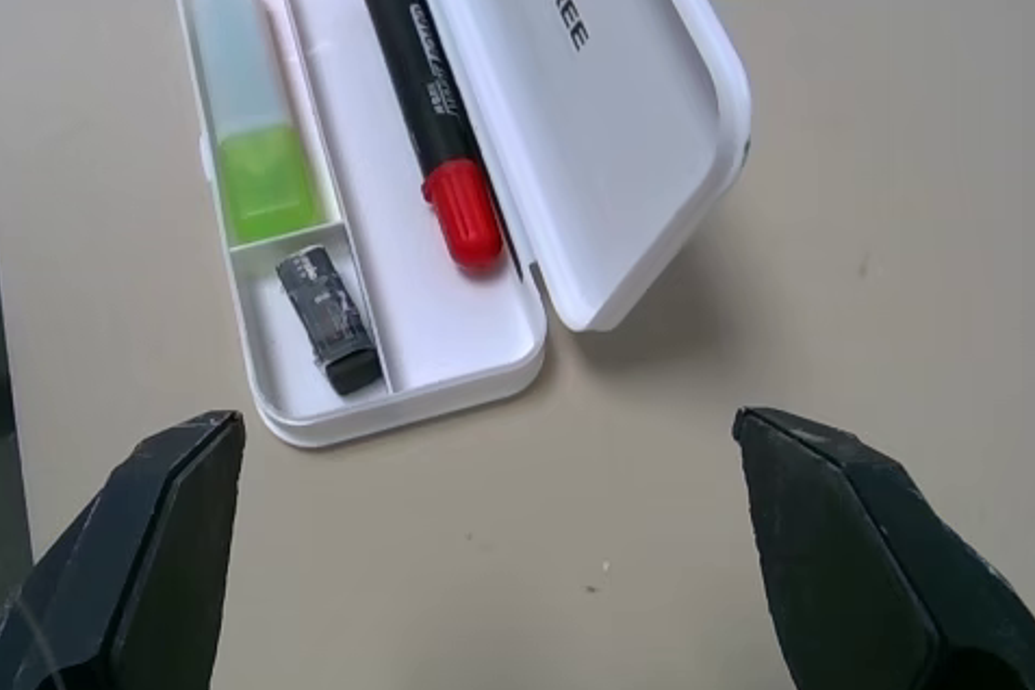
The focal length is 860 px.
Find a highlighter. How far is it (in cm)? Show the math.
Location: (261, 163)
Endpoints: (210, 117), (288, 97)
Span in pixels = √((288 - 210)² + (117 - 97)²) = 81 px
Physical span ≈ 2.6 cm
Distance from the camera = focal length × physical span / span in pixels = 860 × 2.6 / 81 = 27.6 cm
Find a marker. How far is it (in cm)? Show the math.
Location: (441, 131)
Endpoints: (407, 123), (463, 106)
Span in pixels = √((463 - 407)² + (123 - 106)²) = 59 px
Physical span ≈ 1.9 cm
Distance from the camera = focal length × physical span / span in pixels = 860 × 1.9 / 59 = 27.7 cm
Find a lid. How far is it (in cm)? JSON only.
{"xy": [599, 68], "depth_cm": 22.0}
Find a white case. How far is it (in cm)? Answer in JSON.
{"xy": [615, 137], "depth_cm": 21.6}
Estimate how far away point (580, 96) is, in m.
0.230
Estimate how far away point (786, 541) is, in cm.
10.5
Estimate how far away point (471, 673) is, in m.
0.216
